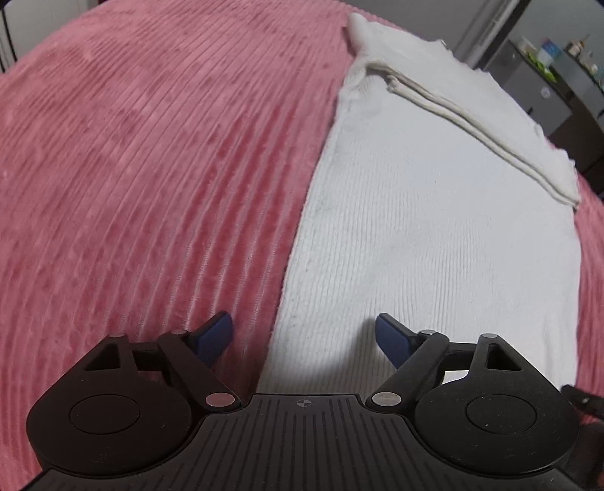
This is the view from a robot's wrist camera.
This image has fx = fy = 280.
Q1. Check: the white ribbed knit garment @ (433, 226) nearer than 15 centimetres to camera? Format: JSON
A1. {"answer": false}

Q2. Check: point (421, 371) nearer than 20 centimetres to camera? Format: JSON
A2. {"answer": true}

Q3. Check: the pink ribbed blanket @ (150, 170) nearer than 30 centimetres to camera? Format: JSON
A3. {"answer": true}

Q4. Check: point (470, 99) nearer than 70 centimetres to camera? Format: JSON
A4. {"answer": true}

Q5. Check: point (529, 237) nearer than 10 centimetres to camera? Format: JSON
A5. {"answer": false}

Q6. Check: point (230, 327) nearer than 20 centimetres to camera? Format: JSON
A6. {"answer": true}

